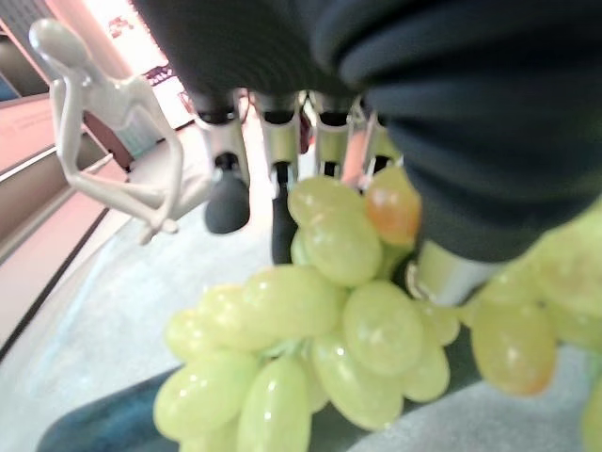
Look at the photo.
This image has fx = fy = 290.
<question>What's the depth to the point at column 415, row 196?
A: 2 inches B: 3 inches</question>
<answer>B</answer>
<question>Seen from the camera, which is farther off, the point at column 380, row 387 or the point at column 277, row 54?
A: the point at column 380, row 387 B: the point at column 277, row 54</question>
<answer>A</answer>
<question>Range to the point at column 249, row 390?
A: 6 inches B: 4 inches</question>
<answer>B</answer>
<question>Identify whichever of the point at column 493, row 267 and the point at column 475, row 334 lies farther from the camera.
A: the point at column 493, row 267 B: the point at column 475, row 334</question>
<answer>B</answer>
